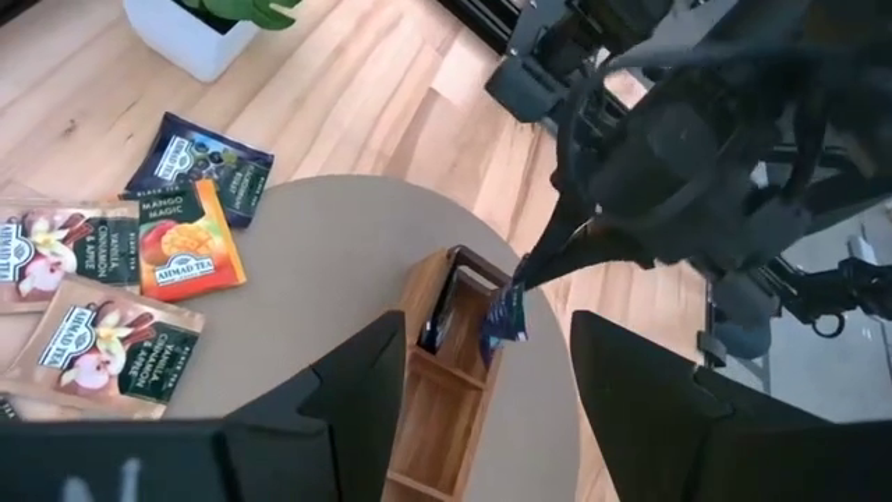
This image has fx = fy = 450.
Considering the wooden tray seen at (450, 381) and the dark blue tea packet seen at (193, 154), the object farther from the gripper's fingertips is the dark blue tea packet.
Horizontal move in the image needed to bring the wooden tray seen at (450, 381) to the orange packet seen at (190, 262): left.
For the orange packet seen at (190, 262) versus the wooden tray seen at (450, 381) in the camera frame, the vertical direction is up.
